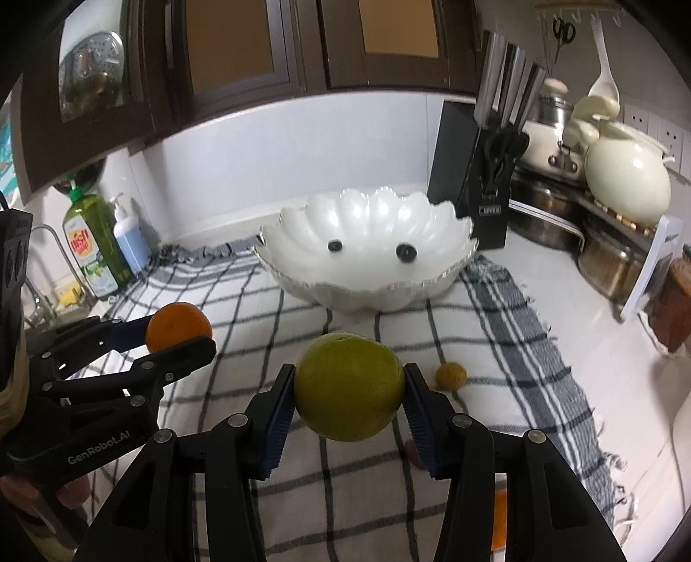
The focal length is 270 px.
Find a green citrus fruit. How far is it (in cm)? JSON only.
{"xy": [349, 381], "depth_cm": 9.5}
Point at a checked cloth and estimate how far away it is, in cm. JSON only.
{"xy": [334, 500], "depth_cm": 15.1}
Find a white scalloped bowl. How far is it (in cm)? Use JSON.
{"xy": [366, 274], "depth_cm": 34.9}
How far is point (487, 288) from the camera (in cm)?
31.3
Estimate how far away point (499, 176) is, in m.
0.31
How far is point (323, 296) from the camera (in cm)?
24.8
